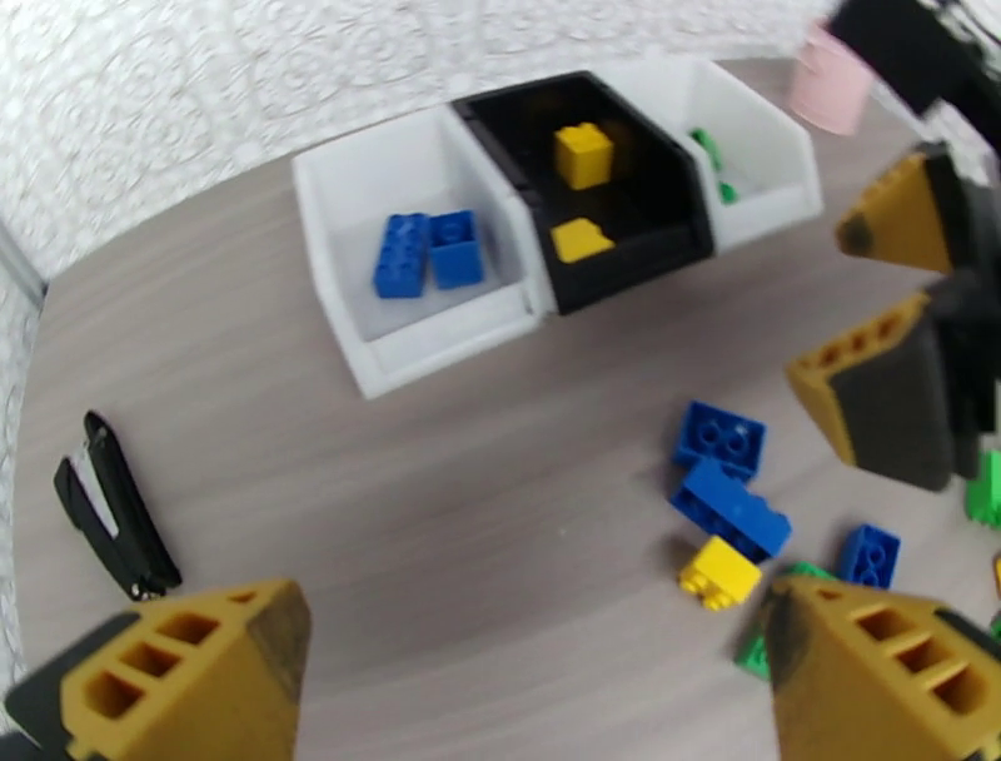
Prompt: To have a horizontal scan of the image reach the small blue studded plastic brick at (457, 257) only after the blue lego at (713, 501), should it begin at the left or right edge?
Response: right

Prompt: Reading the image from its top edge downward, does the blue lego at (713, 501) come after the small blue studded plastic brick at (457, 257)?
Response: yes

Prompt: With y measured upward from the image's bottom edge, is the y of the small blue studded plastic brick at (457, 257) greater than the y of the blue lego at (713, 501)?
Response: yes

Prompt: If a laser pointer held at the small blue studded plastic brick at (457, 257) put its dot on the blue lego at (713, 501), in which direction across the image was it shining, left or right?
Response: right

